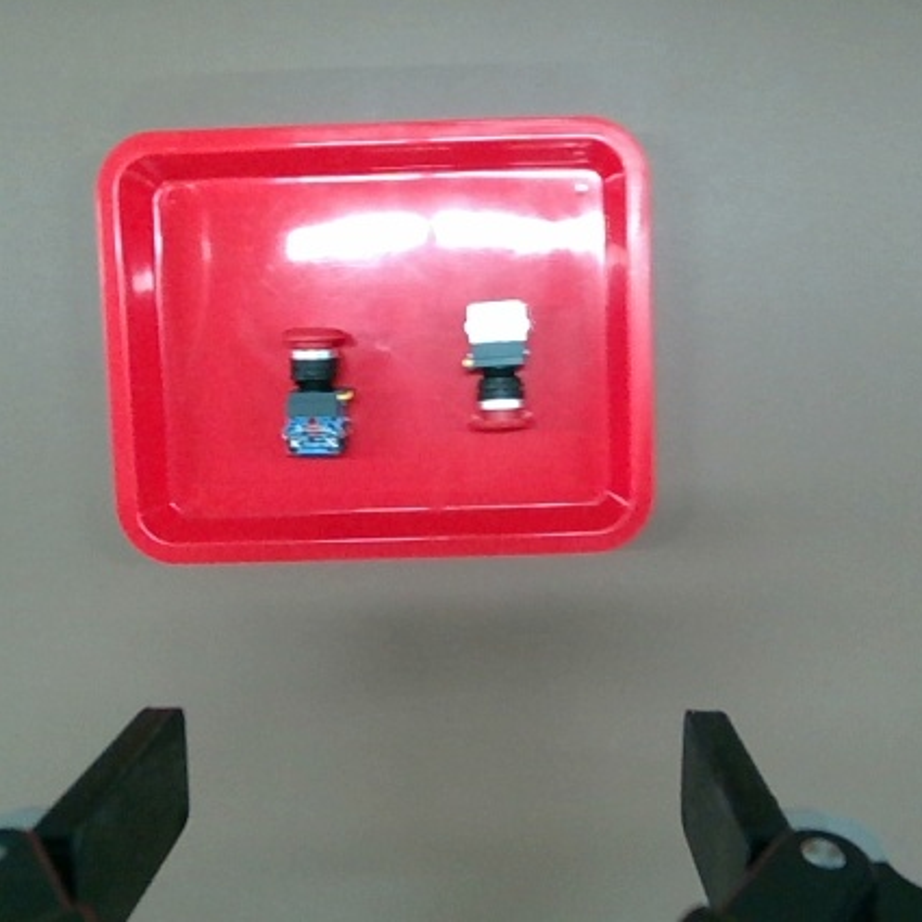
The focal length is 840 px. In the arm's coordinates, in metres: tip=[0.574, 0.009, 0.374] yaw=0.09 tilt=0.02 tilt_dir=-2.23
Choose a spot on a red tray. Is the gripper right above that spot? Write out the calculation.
Red tray: pixel (365, 228)
Spot straight below the gripper: (484, 446)
Offset right in the picture ~ -0.073 m
Offset up in the picture ~ 0.140 m
Picture right, in the arm's axes = (cos(yaw), sin(yaw)) = (cos(0.09), sin(0.09)) = (0.996, 0.090)
Picture up, in the arm's axes = (-sin(yaw), cos(yaw)) = (-0.090, 0.996)
Move = offset right * picture right + offset up * picture up = -0.073 * (0.996, 0.090) + 0.140 * (-0.090, 0.996) = (-0.085, 0.133) m
Target = tip + move = (0.574, 0.009) + (-0.085, 0.133) = (0.489, 0.142) m
Length of the move = sqrt((-0.085)**2 + 0.133**2) = 0.158 m
Lined up (within 0.02 m)? 0.158 >= 0.02, so no
